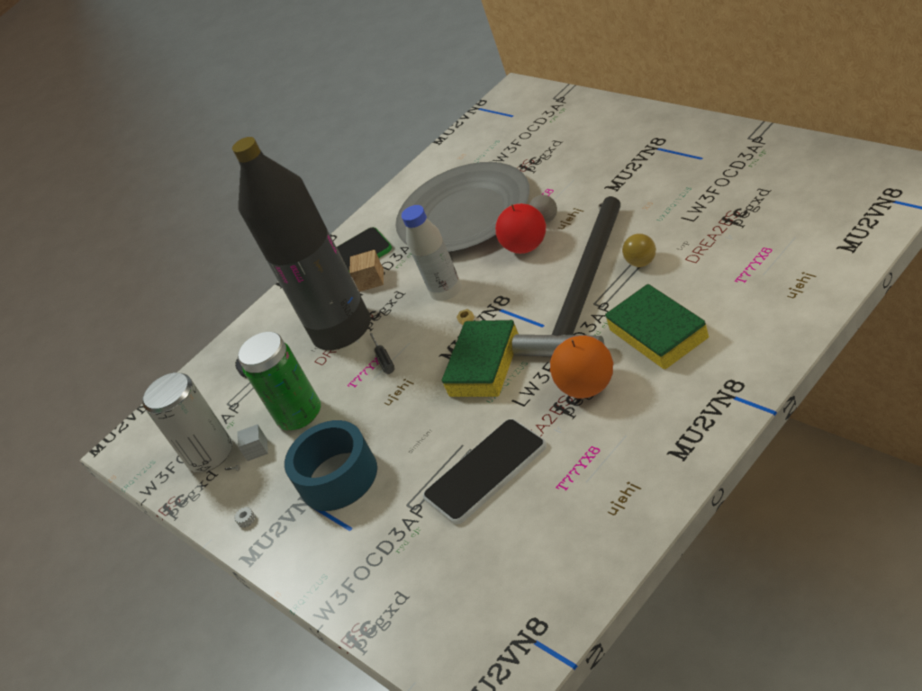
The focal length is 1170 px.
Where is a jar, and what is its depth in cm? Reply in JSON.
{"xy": [279, 381], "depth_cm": 142.6}
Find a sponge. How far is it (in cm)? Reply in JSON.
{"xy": [480, 359], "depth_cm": 142.7}
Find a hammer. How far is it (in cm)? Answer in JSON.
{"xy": [575, 289], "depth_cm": 147.2}
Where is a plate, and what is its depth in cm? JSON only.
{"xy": [467, 201], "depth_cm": 172.0}
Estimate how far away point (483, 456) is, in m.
1.342
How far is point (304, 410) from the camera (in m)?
1.468
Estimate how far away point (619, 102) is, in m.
1.788
